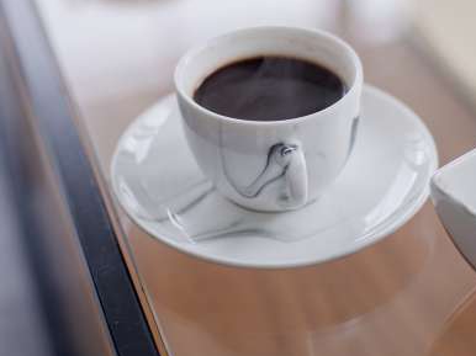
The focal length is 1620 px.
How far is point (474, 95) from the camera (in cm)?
70.5
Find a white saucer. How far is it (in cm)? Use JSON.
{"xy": [286, 234], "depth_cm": 60.7}
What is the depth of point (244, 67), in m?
0.645
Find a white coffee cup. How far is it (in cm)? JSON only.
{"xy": [271, 143], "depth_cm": 59.0}
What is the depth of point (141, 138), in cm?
66.4
